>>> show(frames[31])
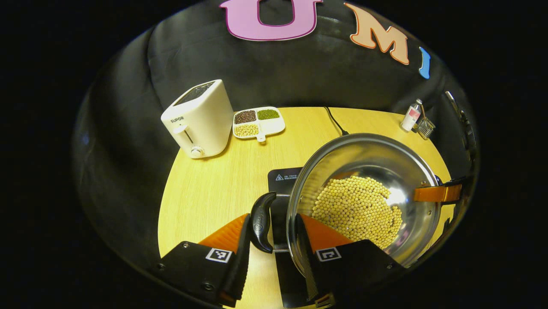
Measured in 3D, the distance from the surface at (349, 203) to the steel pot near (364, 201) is 30 millimeters.
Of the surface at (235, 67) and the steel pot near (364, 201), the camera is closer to the steel pot near (364, 201).
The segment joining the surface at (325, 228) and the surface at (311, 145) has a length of 271 millimeters.
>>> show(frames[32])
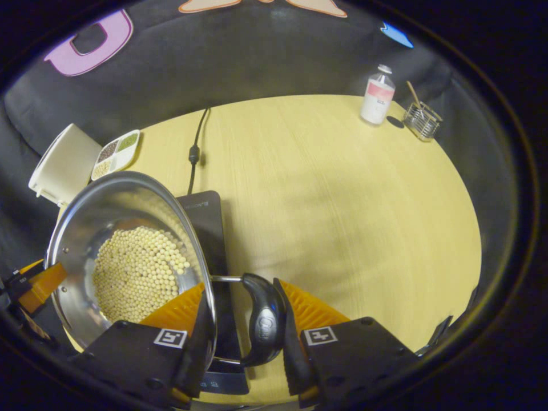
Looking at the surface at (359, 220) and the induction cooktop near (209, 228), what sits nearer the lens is the induction cooktop near (209, 228).
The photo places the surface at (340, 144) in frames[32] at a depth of 327 millimeters.
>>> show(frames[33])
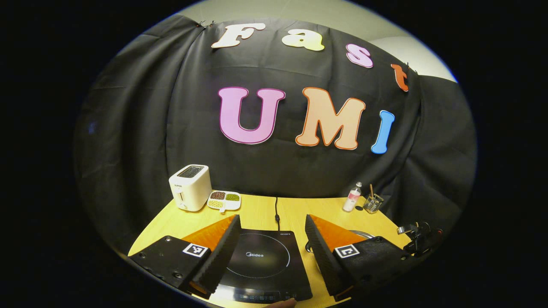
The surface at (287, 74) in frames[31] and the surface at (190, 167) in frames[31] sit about 422 millimeters from each other.
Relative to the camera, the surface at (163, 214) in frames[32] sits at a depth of 149 millimeters.
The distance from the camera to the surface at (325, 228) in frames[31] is 100 millimeters.
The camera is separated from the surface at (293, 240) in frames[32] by 241 millimeters.
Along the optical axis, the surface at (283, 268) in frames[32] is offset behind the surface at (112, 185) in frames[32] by 94 millimeters.
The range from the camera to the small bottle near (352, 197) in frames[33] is 555 millimeters.
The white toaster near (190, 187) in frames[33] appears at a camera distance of 424 millimeters.
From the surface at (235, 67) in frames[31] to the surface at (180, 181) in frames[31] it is 397 millimeters.
